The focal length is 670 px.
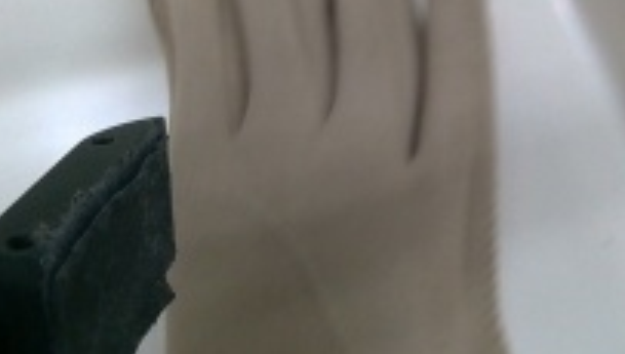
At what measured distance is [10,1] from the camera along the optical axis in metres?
0.267

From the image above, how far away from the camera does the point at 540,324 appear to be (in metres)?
0.235

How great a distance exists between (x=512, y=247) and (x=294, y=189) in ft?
0.271

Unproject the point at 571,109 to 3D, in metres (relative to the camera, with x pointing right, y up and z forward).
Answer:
(0.102, 0.027, 0.255)

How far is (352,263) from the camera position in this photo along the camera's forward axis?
0.740 feet

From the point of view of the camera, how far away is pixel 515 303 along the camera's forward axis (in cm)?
23.7

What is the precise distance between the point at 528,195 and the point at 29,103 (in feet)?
0.623

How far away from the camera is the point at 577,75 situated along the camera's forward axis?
10.20 inches

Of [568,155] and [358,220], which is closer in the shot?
[358,220]

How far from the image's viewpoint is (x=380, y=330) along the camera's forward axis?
0.722 ft

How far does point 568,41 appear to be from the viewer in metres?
0.263

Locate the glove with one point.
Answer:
(337, 130)

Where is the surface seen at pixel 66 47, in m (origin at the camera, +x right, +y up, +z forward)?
(-0.095, 0.050, 0.262)

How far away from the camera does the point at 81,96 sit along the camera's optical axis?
256 mm

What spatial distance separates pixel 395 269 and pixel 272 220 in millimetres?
44
